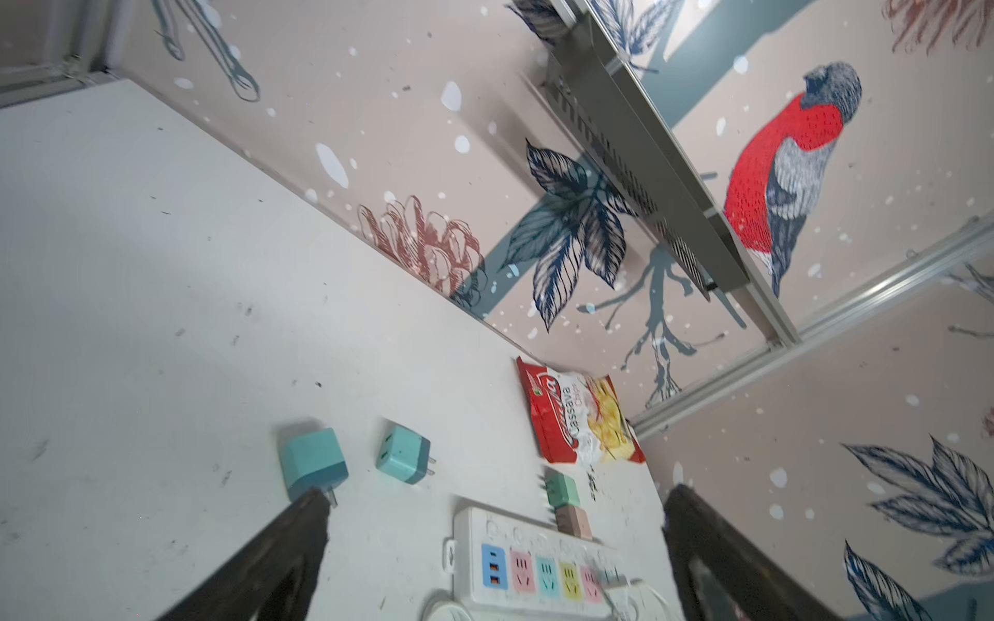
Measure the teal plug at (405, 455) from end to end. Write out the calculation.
Real span ~ 5.1 cm
Edge pixels: (382, 443), (427, 466)
Span in pixels = sqrt((427 - 382)**2 + (466 - 443)**2) = 51 px
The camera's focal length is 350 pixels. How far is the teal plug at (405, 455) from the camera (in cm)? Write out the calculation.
Distance = focal length * real span / span in pixels = 350 * 5.1 / 51 = 35.0 cm
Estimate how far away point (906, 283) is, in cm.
69.4
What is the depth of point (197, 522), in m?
0.240
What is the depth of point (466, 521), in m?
0.365
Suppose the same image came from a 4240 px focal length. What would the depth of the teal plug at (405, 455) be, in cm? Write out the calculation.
Distance = focal length * real span / span in pixels = 4240 * 5.1 / 51 = 424.0 cm
